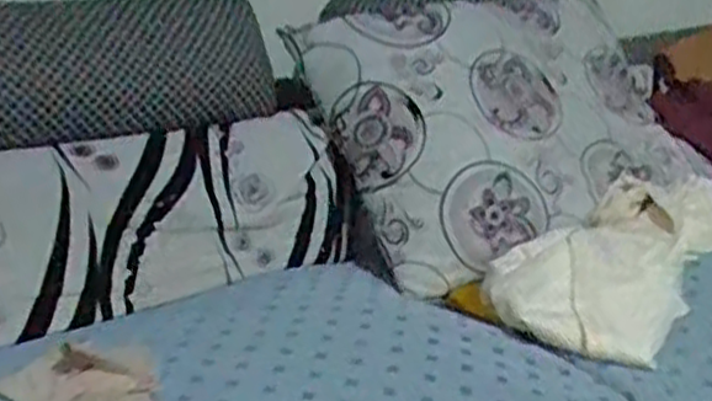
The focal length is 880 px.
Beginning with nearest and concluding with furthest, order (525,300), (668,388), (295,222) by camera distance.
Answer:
(668,388) → (525,300) → (295,222)

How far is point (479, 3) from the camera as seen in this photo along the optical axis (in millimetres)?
1625

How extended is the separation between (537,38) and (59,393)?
1096 millimetres

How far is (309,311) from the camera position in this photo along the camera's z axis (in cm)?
122.8

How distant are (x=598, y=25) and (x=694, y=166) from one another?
0.353 meters

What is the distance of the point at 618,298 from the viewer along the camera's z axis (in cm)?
128.4

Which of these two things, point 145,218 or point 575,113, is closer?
point 145,218

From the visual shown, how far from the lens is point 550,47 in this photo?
1.692 meters

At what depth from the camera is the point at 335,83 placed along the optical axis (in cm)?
154.6

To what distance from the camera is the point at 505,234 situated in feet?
4.817

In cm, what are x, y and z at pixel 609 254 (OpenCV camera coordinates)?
(38.2, 8.1, 133.2)

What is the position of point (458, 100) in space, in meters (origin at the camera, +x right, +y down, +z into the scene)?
(0.183, -0.178, 1.570)

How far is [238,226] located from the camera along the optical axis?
4.647 ft

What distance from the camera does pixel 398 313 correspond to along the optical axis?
49.59 inches

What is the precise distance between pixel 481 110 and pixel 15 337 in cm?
85.8

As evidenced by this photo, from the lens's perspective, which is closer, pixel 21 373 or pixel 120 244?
pixel 21 373

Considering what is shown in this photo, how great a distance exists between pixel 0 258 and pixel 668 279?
3.126 feet

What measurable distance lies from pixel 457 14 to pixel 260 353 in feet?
2.546

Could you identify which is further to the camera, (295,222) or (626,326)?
(295,222)

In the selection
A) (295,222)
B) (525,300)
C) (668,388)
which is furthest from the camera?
(295,222)

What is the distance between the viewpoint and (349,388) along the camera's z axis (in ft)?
3.466

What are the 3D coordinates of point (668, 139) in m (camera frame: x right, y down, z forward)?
(0.608, -0.119, 1.716)

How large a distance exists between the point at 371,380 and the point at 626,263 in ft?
1.549
